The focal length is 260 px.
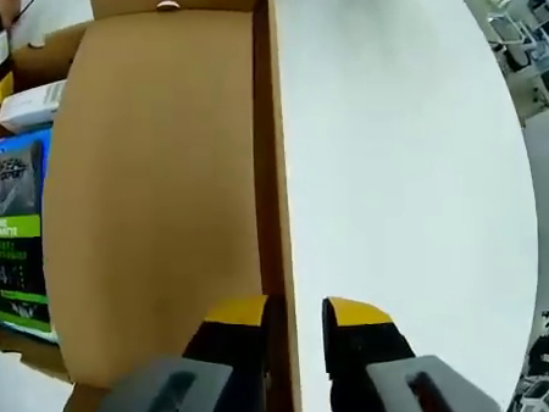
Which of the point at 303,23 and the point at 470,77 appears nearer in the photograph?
the point at 303,23

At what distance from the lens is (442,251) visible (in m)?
0.271

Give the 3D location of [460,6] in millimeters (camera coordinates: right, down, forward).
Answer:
(497, -520, 391)

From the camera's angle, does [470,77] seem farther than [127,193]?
Yes

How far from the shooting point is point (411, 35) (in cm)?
31.5

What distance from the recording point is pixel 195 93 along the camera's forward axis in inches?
6.24

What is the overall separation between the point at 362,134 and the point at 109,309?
0.936ft

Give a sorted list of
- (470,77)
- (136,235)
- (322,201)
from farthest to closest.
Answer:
(470,77), (322,201), (136,235)

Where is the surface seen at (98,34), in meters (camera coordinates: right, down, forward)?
(-0.150, -0.136, 0.140)

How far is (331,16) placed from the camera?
28.7 centimetres

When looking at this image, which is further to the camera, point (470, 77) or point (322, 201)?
point (470, 77)

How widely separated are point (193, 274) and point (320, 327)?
0.151 meters

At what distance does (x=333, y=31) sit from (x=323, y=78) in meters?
0.092

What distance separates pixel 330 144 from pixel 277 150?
0.151 metres

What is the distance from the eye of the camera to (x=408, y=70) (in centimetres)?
29.8

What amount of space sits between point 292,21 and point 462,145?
30.3cm

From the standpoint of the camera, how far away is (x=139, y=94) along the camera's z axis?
0.485 ft

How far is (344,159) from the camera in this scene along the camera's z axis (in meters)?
0.260

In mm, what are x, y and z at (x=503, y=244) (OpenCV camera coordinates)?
(376, 76, 300)

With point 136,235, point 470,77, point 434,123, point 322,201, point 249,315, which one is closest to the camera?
point 249,315

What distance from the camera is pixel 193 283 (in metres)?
0.146

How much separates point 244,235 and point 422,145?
0.259 metres

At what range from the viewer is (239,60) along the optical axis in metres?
0.169
